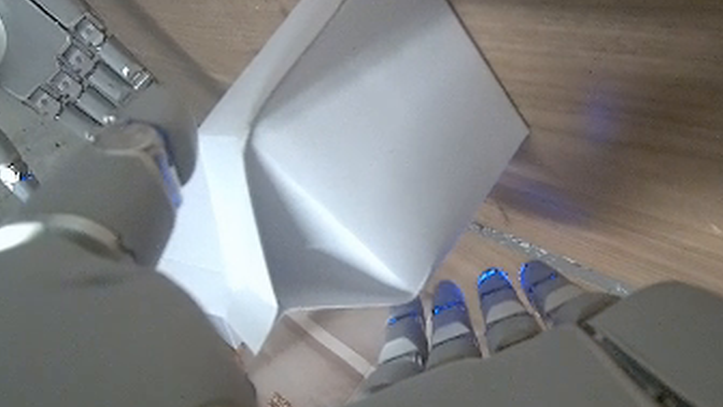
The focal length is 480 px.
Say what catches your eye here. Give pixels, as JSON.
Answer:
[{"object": "carton", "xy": [353, 130]}]

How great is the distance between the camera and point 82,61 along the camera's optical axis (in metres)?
0.415

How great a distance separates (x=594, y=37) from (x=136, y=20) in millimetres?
465

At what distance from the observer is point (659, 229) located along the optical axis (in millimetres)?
162

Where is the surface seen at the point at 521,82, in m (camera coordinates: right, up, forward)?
(0.054, 0.036, 0.158)

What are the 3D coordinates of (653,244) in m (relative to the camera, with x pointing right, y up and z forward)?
(0.113, -0.014, 0.172)

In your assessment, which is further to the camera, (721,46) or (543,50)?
(543,50)

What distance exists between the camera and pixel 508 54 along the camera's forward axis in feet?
0.497

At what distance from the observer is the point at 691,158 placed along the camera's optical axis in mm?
127

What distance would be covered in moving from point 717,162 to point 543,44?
5.7cm

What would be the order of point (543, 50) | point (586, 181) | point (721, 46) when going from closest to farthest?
1. point (721, 46)
2. point (543, 50)
3. point (586, 181)

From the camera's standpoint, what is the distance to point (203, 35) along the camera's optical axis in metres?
0.377

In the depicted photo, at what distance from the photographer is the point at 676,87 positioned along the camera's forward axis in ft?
0.375

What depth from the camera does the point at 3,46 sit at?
39.4 cm

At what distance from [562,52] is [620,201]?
0.064 m

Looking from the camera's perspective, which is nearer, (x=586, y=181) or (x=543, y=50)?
(x=543, y=50)

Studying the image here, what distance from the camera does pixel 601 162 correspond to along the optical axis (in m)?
0.158

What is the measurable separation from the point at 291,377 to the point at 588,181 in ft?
1.908
